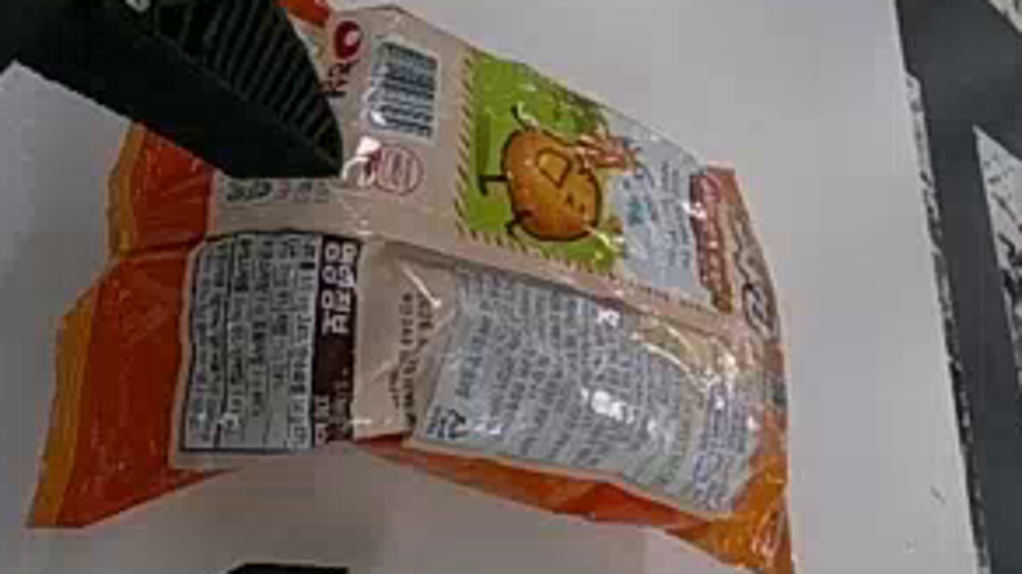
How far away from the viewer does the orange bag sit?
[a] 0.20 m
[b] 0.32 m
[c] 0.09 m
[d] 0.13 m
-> a
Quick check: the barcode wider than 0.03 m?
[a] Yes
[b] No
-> b
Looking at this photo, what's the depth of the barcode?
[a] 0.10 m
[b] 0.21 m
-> b
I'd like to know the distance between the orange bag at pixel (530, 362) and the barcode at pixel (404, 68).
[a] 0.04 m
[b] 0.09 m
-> b
